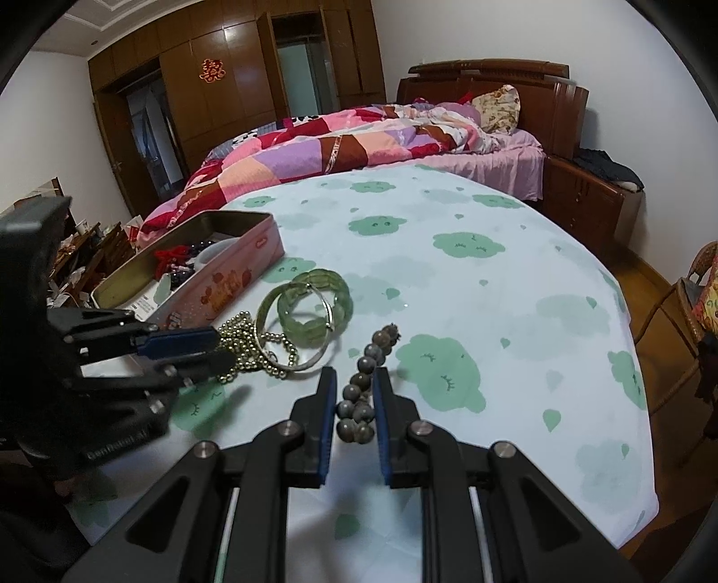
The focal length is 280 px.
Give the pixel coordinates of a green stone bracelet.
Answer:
[305,324]

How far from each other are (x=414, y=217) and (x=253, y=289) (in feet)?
0.640

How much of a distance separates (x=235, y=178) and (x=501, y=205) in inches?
35.20

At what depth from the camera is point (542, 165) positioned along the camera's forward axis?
1.077 metres

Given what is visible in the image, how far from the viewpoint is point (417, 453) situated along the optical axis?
7.1 centimetres

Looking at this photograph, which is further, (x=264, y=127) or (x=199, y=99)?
(x=199, y=99)

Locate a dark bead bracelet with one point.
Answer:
[373, 351]

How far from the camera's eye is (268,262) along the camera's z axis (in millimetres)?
277

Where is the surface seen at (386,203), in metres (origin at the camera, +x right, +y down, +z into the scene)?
(0.047, -0.133, 0.339)

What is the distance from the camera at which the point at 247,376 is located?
0.178 m

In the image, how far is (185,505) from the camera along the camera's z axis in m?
0.043

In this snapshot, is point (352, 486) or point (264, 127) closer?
point (352, 486)

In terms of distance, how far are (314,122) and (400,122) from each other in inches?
16.82

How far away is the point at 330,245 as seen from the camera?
0.290 m

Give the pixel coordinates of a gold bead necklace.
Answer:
(238, 332)

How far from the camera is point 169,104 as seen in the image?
1969 millimetres

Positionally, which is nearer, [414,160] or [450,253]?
[450,253]

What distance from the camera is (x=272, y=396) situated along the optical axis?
0.164 metres

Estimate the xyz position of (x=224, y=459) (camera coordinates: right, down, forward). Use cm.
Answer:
(-3.7, 4.6, 6.6)

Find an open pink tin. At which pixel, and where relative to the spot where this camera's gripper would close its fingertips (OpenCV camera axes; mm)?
(224, 287), offset (-116, -54, 104)

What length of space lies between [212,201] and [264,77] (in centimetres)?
271.1

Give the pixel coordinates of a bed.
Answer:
[359, 139]

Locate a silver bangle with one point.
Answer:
(260, 318)
